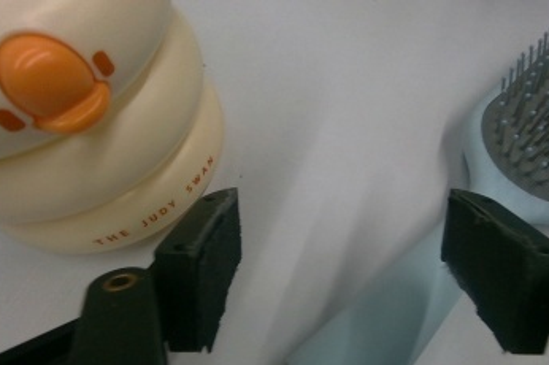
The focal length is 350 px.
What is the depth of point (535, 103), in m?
0.142
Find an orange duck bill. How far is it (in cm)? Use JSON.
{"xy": [51, 83], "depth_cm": 7.2}
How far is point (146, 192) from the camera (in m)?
0.123
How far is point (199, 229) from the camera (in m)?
0.077
